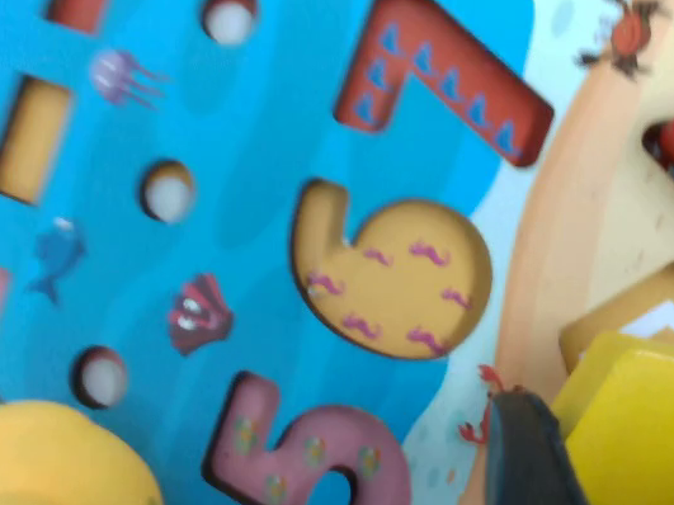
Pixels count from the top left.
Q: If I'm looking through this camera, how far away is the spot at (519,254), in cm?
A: 13.0 cm.
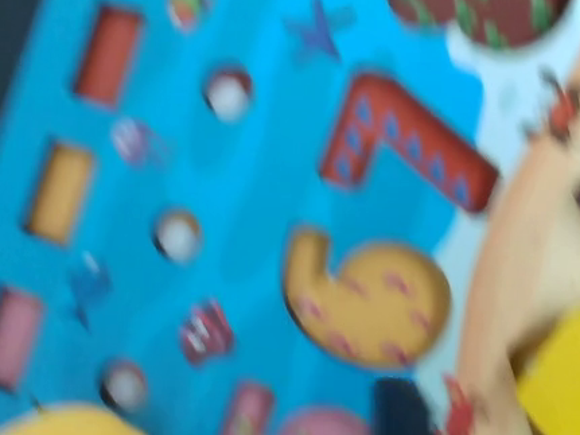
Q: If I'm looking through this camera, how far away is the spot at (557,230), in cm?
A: 16.7 cm.
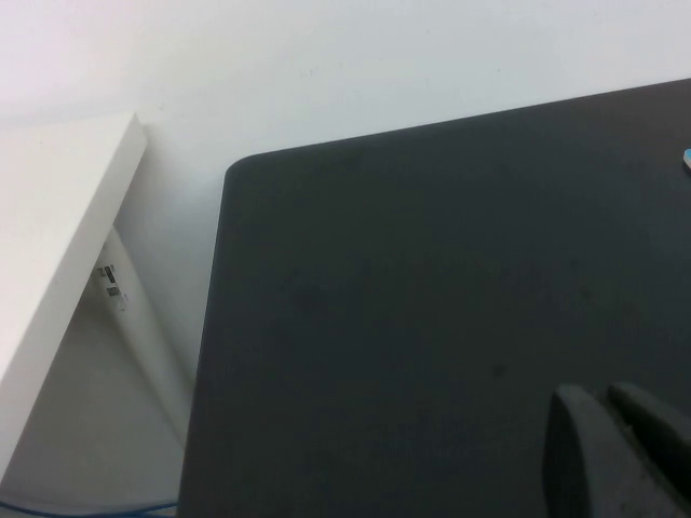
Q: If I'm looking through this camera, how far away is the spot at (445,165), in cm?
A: 58.3 cm.
